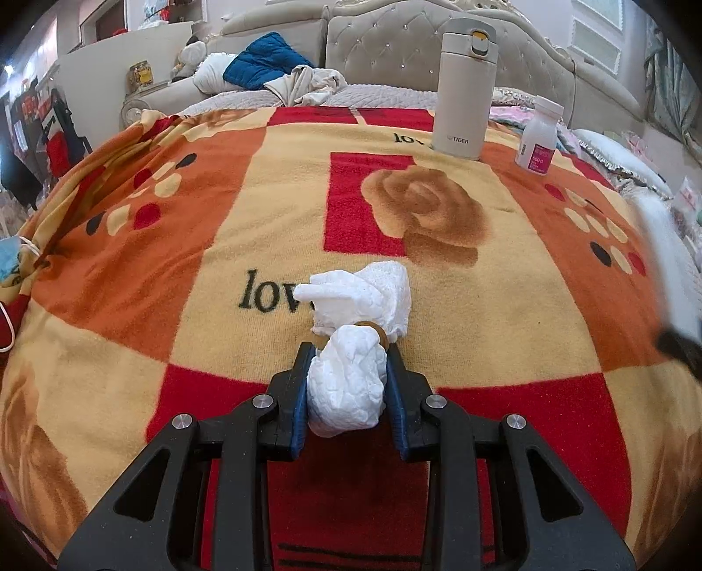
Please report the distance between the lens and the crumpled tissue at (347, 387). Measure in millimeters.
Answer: 80
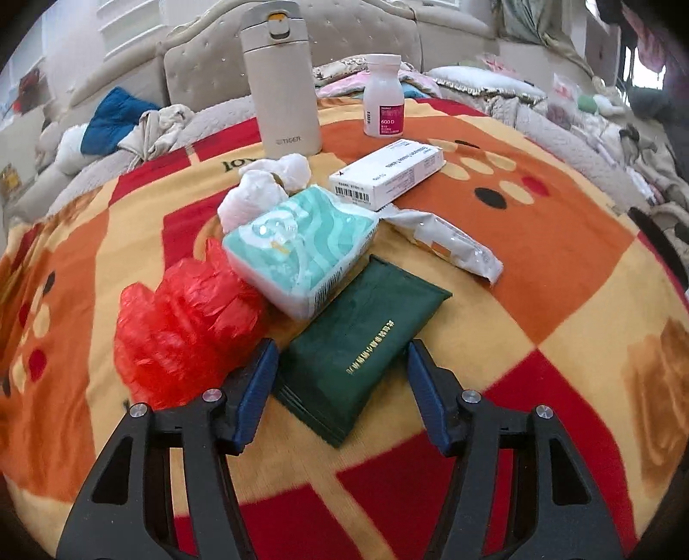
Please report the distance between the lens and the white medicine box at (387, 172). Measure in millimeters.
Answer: 179
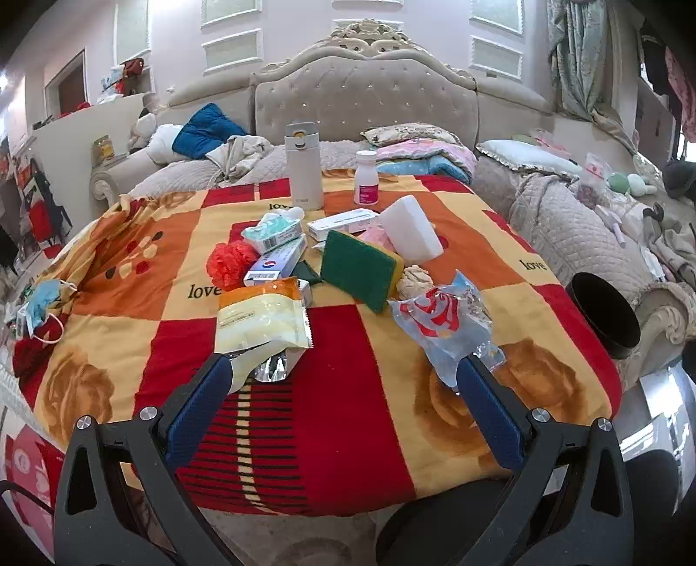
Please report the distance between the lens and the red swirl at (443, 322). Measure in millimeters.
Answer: 227
